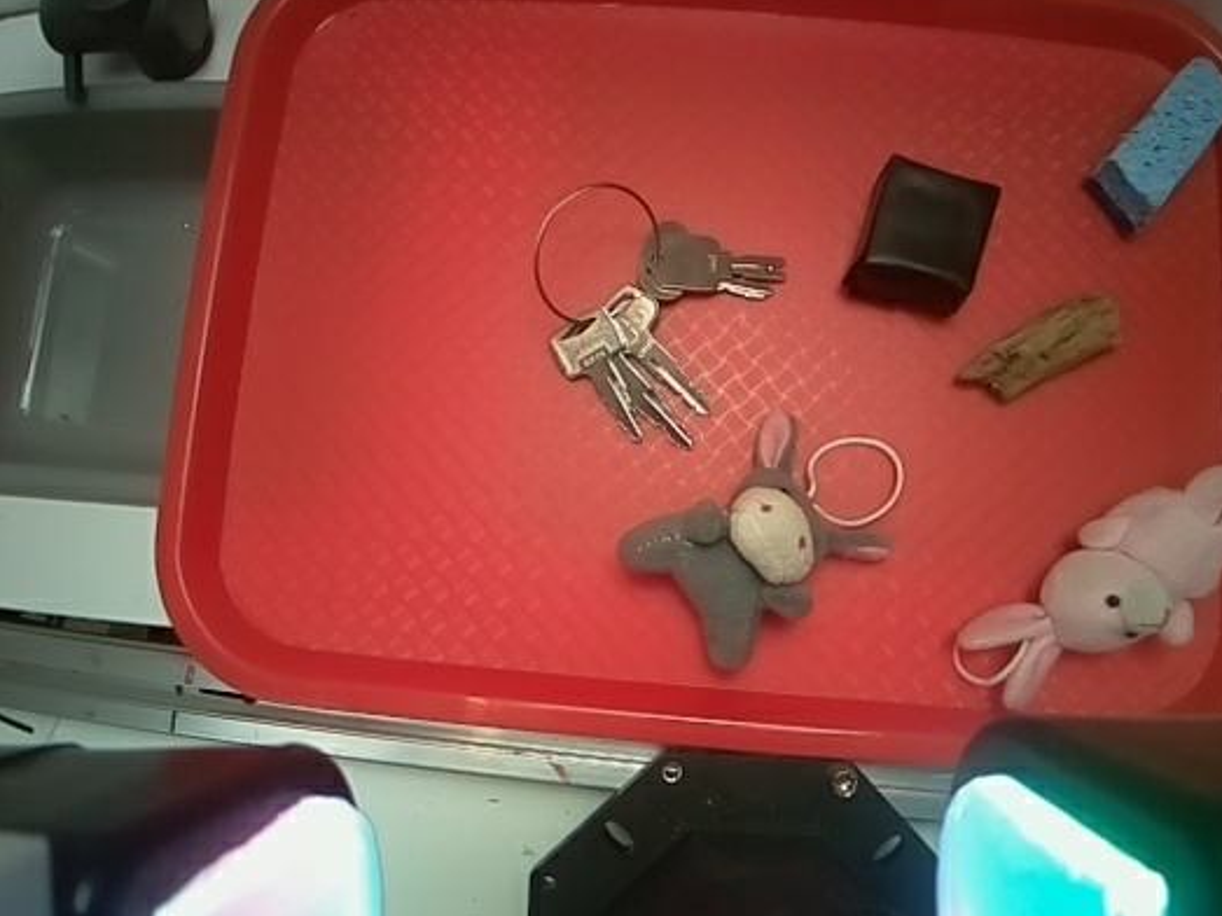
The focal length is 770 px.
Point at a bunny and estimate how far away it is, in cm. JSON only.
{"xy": [1150, 557], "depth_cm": 24.9}
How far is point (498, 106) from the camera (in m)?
0.307
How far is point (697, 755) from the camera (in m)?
0.267
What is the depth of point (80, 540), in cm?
29.8
